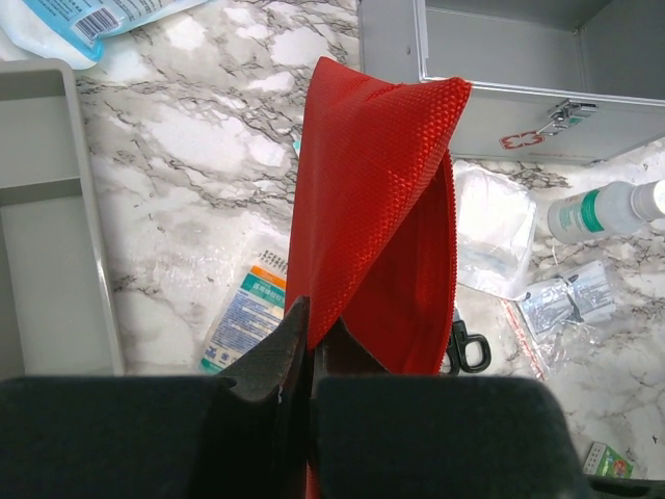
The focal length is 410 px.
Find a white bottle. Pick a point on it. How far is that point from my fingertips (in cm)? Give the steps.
Where the fingertips would meet: at (317, 306), depth: about 14.9 cm
White bottle: at (617, 208), depth: about 32.7 cm
Ahead = object depth - fingertip depth = 32.7 - 14.9 = 17.8 cm
Right of the fingertips: about 23.6 cm
Down from the fingertips: about -5.6 cm
Distance = sqrt(ahead^2 + right^2 + down^2) = sqrt(17.8^2 + 23.6^2 + (-5.6)^2) = 30.1 cm
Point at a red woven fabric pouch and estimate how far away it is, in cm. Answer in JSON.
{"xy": [368, 132], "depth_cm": 10.7}
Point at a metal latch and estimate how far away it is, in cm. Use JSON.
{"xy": [568, 113], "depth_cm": 28.5}
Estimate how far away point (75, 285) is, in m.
0.29
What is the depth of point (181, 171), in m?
0.33
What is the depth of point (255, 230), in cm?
33.2
